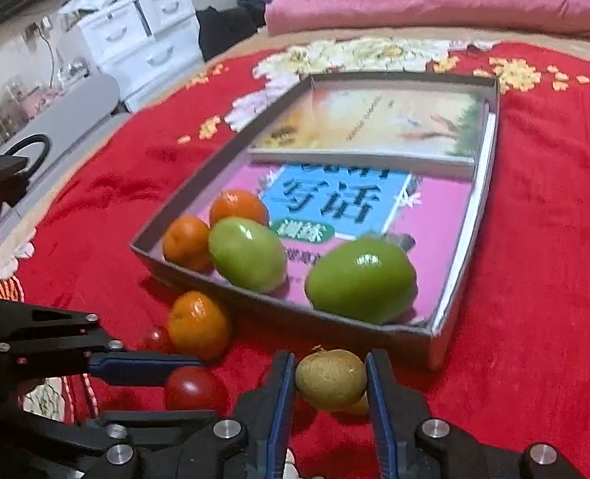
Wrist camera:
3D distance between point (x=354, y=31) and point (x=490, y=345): 71.8 cm
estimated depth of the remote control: no remote control in this image
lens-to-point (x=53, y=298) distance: 30.1 cm
